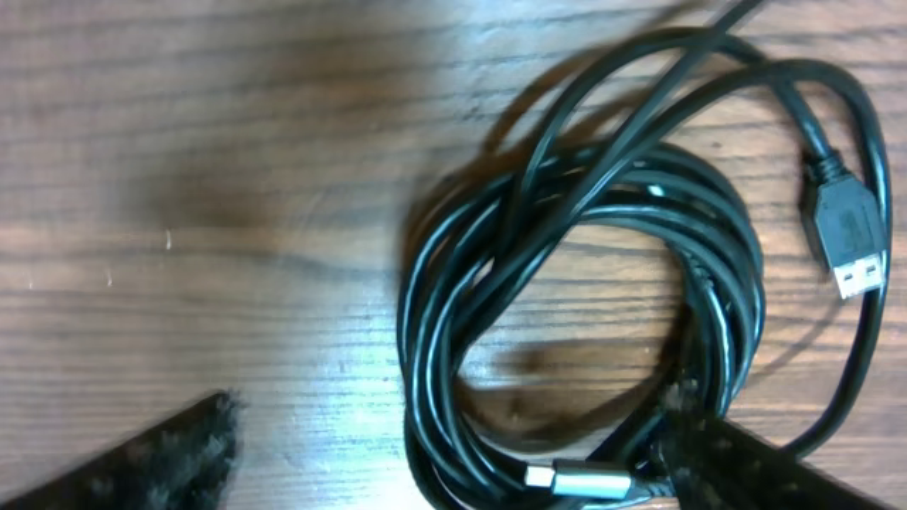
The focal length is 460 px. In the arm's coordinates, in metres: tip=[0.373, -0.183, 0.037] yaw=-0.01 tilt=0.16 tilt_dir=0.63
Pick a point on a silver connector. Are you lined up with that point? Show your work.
Silver connector: pixel (577, 479)
Going straight down, the gripper lands at: (437, 345)
Error right in the image ≈ 0.040 m
Error up in the image ≈ -0.044 m
Image right, in the arm's axes = (cos(yaw), sin(yaw)) = (cos(-0.01), sin(-0.01)) = (1.000, -0.010)
Image up, in the arm's axes = (-sin(yaw), cos(yaw)) = (0.010, 1.000)
Move = error right × image right + error up × image up = 0.040 × (1.000, -0.010) + (-0.044) × (0.010, 1.000) = (0.040, -0.044) m
Goal = tip + move = (0.373, -0.183) + (0.040, -0.044) = (0.413, -0.227) m
Length of the move = √(0.040² + (-0.044)²) = 0.059 m
Lined up (within 0.02 m)? 0.059 ≥ 0.02, so no
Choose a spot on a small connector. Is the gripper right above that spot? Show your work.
Small connector: pixel (842, 217)
Going straight down, the gripper lands at: (437, 345)
Error right in the image ≈ 0.121 m
Error up in the image ≈ 0.029 m
Image right, in the arm's axes = (cos(yaw), sin(yaw)) = (cos(-0.01), sin(-0.01)) = (1.000, -0.010)
Image up, in the arm's axes = (-sin(yaw), cos(yaw)) = (0.010, 1.000)
Move = error right × image right + error up × image up = 0.121 × (1.000, -0.010) + 0.029 × (0.010, 1.000) = (0.121, 0.028) m
Goal = tip + move = (0.373, -0.183) + (0.121, 0.028) = (0.494, -0.155) m
Length of the move = √(0.121² + 0.028²) = 0.124 m
Lined up (within 0.02 m)? 0.124 ≥ 0.02, so no
